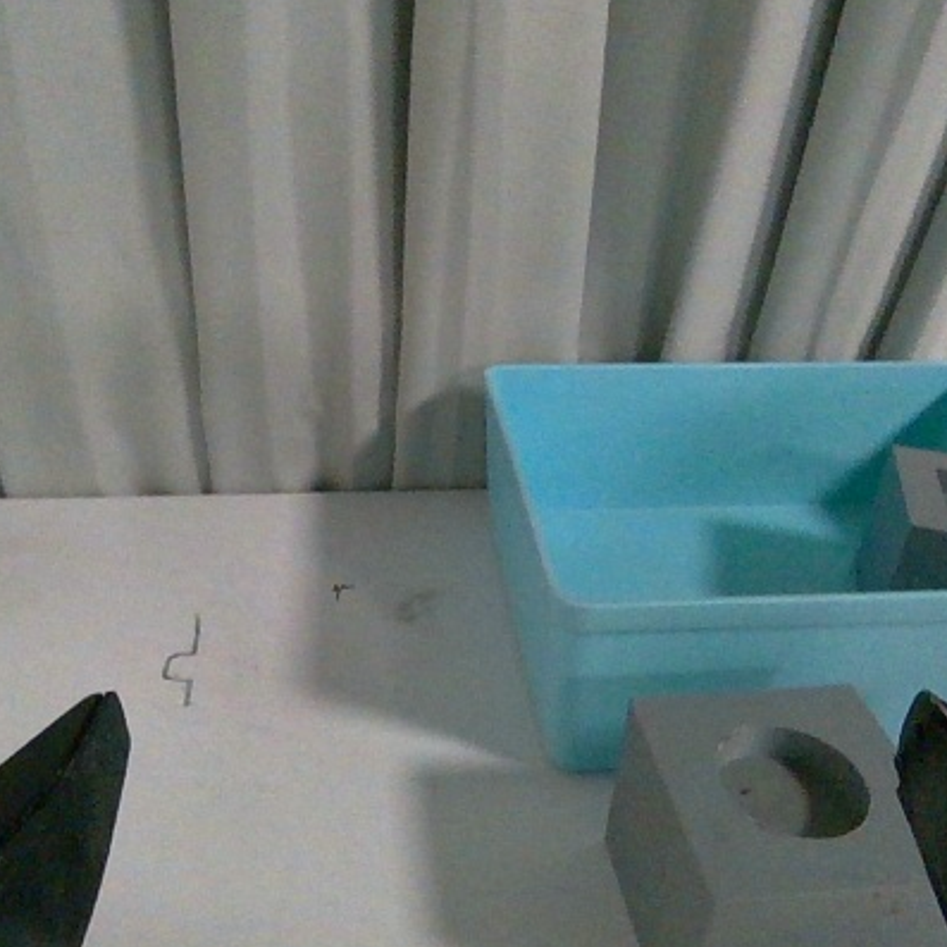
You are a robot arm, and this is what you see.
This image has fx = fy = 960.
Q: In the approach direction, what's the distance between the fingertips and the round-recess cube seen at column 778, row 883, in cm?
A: 11.2
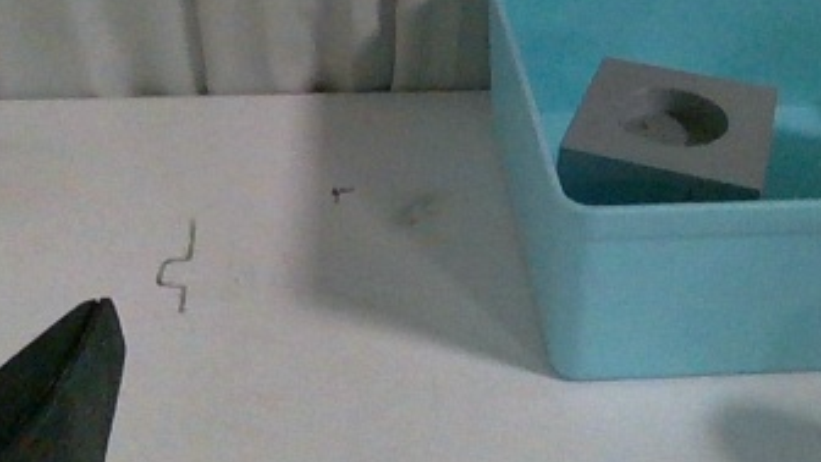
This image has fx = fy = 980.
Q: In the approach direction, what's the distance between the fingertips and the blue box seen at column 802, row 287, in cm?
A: 23.0
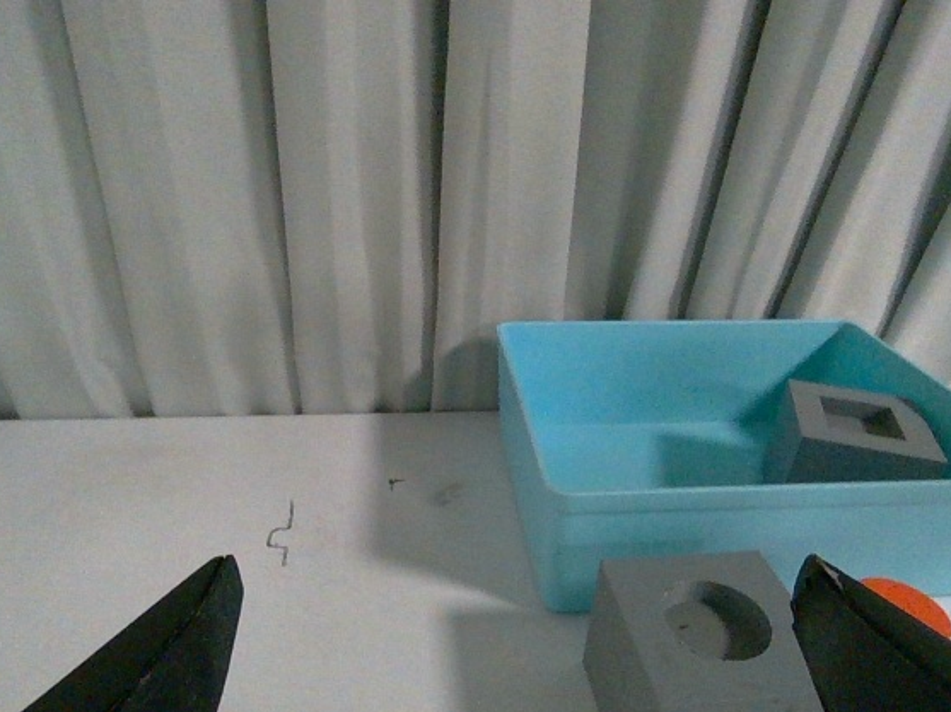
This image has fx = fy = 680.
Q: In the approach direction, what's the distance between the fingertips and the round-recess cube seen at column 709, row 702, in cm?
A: 10.8
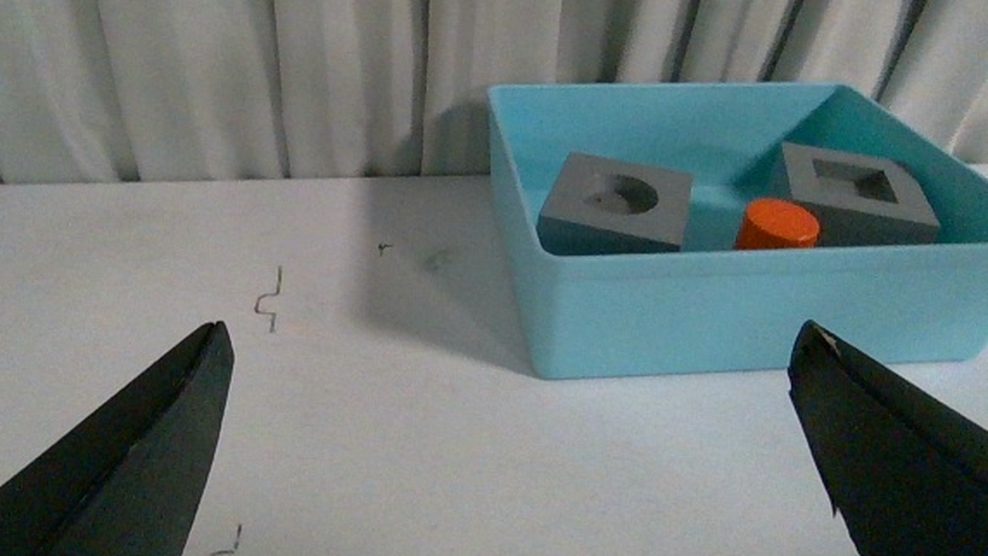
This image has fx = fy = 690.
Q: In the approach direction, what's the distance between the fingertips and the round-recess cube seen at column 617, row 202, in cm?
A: 32.6
